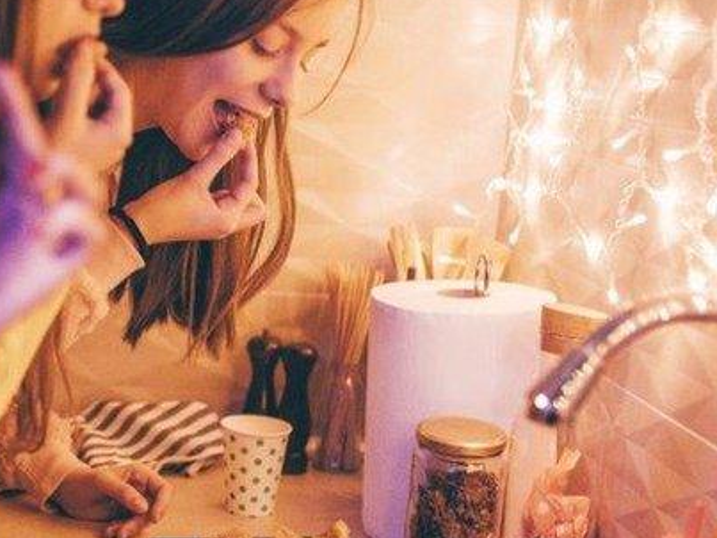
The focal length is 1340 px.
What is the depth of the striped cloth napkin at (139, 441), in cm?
192.2
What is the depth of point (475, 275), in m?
1.604
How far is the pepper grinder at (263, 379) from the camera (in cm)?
198.5
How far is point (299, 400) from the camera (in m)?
1.957
